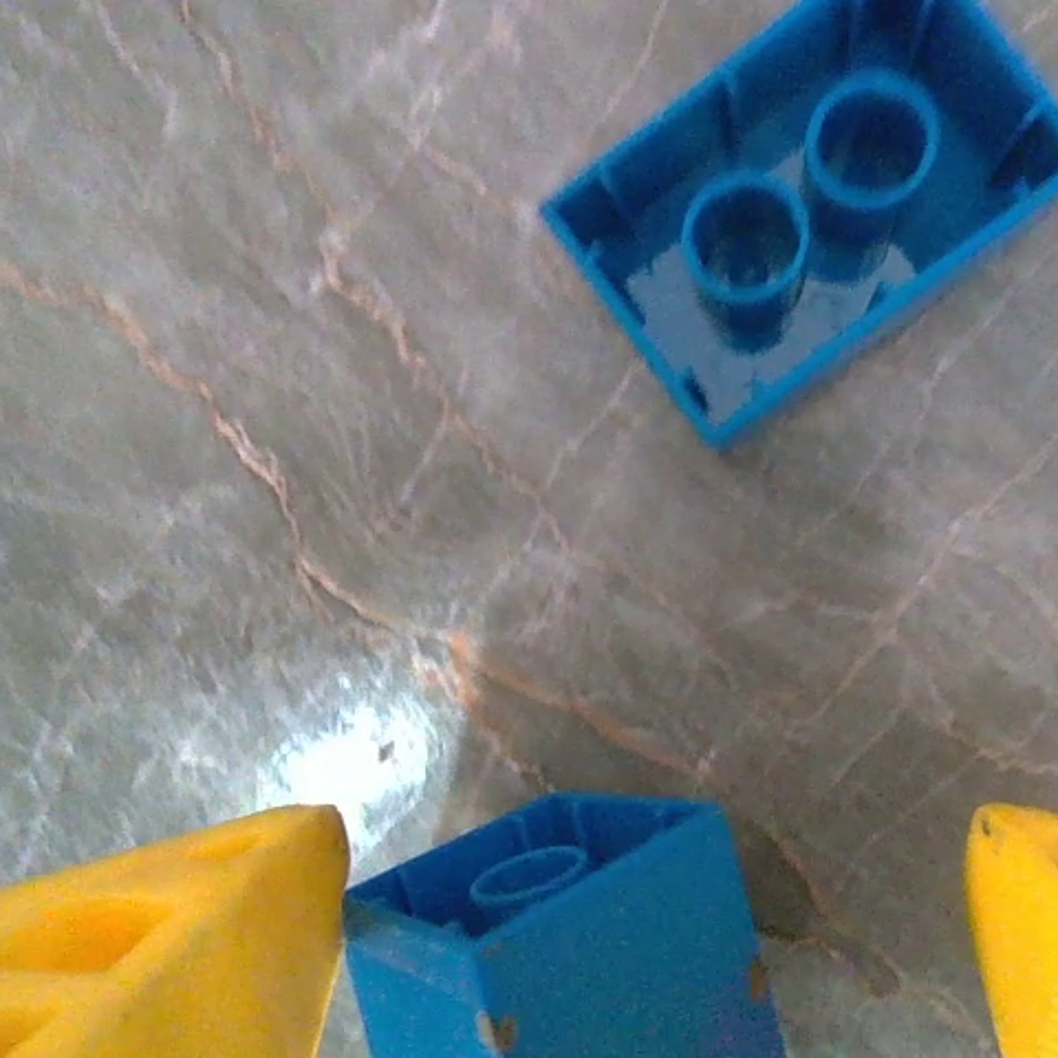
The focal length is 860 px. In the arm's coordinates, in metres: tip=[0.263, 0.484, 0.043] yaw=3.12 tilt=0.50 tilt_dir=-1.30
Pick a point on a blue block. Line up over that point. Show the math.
Blue block: at (878, 142)
Where the gripper would land: (658, 845)
Error right in the picture ≈ 0.023 m
Error up in the picture ≈ 0.076 m
Picture right, in the arm's axes = (cos(yaw), sin(yaw)) = (cos(3.12), sin(3.12)) = (-1.000, 0.022)
Picture up, in the arm's axes = (-sin(yaw), cos(yaw)) = (-0.022, -1.000)
Move = error right × picture right + error up × picture up = 0.023 × (-1.000, 0.022) + 0.076 × (-0.022, -1.000) = (-0.025, -0.075) m
Target = tip + move = (0.263, 0.484) + (-0.025, -0.075) = (0.238, 0.409) m
Distance to move = √((-0.025)² + (-0.075)²) = 0.079 m
Lined up before moving (within 0.02 m)? 0.079 ≥ 0.02, so no
